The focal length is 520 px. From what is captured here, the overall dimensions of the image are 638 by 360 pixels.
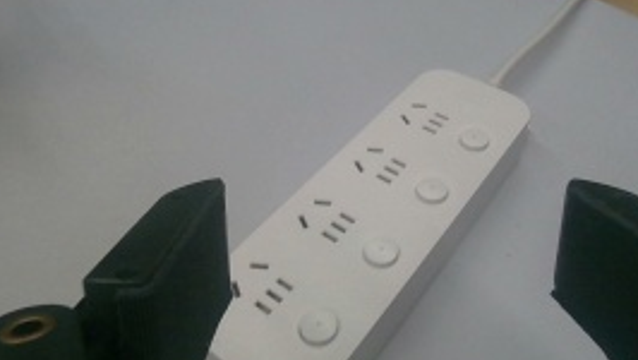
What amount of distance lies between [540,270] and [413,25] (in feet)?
0.708

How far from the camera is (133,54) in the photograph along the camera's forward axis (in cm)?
37.0

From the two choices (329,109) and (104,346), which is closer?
(104,346)

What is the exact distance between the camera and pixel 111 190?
0.933 ft

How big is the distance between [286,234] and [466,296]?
8.8 cm

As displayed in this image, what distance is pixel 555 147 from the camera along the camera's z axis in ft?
0.975

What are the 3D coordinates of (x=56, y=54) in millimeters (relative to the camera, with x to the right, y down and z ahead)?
(-186, -89, 373)

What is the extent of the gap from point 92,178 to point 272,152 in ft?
0.329

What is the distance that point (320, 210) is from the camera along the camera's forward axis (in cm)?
23.2

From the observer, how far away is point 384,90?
33.6cm

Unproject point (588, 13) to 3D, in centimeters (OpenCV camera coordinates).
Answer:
(20.5, -12.7, 38.9)

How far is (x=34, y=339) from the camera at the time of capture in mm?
62

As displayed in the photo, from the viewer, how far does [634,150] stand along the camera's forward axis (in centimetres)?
29.4

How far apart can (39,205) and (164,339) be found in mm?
245

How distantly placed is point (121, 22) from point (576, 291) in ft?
1.281

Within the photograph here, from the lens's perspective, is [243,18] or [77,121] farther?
[243,18]

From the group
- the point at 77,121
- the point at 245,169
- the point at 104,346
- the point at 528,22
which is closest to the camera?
the point at 104,346

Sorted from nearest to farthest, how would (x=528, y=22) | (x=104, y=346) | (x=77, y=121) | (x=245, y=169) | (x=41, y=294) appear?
(x=104, y=346) < (x=41, y=294) < (x=245, y=169) < (x=77, y=121) < (x=528, y=22)

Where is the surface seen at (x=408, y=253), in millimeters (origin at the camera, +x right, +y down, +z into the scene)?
(37, 30, 215)

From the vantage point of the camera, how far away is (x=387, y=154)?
25.3cm

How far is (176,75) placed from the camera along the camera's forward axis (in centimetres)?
35.2

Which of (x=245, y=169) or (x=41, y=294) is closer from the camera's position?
(x=41, y=294)

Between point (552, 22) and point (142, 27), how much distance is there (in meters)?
0.301
